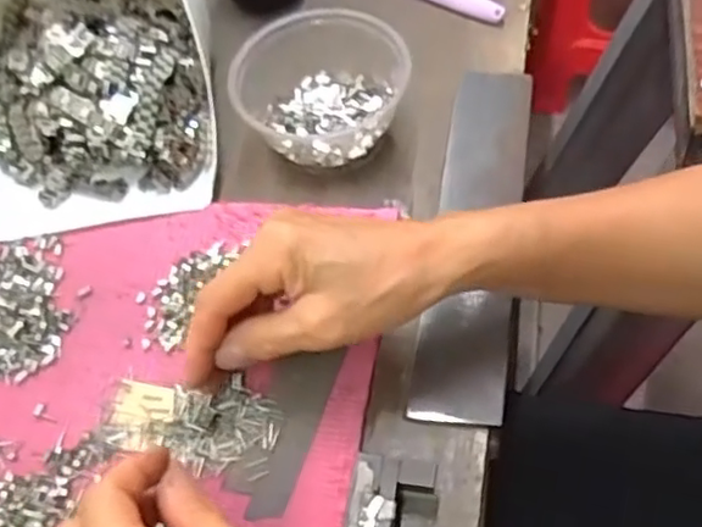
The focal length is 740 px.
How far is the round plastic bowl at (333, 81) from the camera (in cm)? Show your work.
Edge pixels: (226, 81), (409, 81)
True span ≈ 11.5 cm
Apparent span = 409 - 226 = 183 px
Distance = focal length * true span / apparent span = 740 * 11.5 / 183 = 46.5 cm
